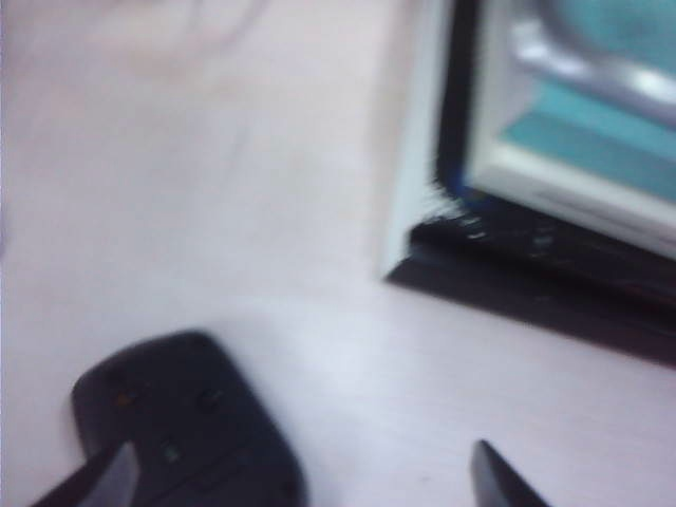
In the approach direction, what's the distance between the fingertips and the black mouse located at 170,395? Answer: about 2.3 inches
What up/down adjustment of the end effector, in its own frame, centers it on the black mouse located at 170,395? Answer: down: 1.8 inches
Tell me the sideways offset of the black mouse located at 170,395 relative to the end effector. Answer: left: 2.1 inches
